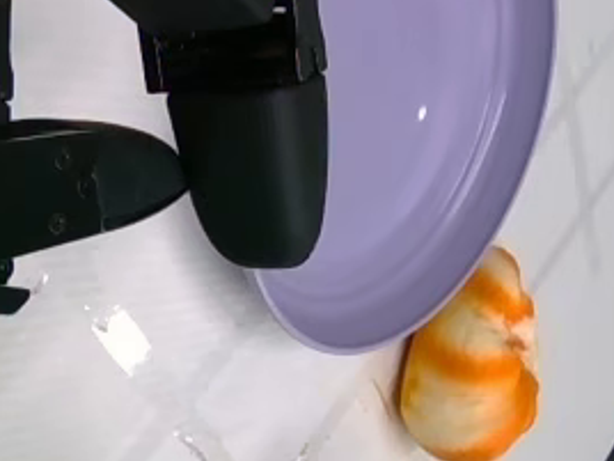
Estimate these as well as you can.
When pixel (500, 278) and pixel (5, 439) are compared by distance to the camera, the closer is pixel (5, 439).
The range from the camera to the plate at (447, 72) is 15.7 in.
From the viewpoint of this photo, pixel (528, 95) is 16.7 in away.
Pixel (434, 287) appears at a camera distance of 16.2 in.
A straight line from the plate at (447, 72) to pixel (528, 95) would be 1.9 in long.
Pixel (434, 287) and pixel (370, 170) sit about 2.6 in from each other.
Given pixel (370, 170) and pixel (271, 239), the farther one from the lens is pixel (370, 170).
